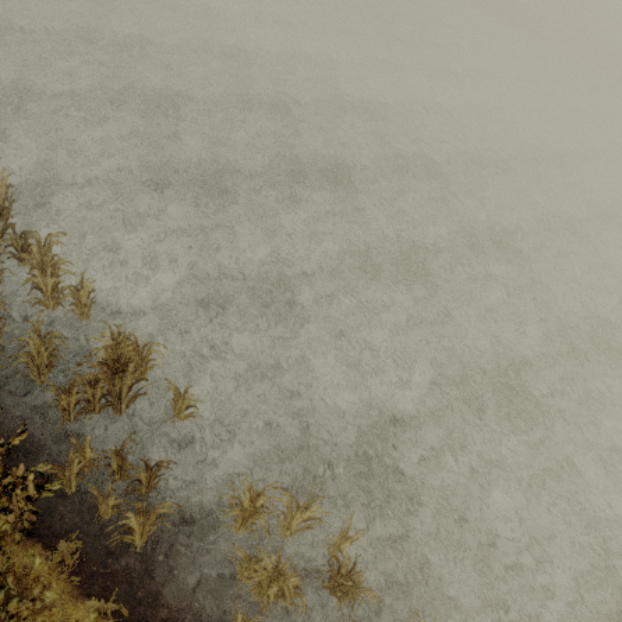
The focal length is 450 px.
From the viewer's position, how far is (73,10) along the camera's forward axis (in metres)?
20.6

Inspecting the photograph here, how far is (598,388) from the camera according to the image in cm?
1324

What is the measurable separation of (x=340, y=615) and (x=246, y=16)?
30326 mm

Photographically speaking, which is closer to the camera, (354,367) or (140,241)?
(354,367)

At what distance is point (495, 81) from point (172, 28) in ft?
77.0

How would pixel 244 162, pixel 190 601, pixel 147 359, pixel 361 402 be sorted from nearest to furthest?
pixel 190 601, pixel 147 359, pixel 361 402, pixel 244 162

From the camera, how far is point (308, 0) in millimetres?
33351

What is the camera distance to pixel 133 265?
11751 millimetres

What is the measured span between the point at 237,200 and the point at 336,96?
11.1m

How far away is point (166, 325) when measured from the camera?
1083 cm

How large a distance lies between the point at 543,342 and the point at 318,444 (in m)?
8.56

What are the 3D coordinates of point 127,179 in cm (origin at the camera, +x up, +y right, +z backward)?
(407, -559, -1385)

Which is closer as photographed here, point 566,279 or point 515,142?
point 566,279

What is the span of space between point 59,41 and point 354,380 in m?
18.5

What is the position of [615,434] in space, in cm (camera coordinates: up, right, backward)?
(-344, 856, -1221)

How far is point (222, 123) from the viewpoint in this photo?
57.1ft

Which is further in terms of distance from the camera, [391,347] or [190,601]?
[391,347]

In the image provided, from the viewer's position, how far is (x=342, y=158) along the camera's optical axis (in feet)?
59.3

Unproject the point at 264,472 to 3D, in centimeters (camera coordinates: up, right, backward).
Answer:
(-320, -92, -916)

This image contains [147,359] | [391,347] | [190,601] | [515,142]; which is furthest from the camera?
[515,142]

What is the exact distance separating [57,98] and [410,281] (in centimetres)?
1363
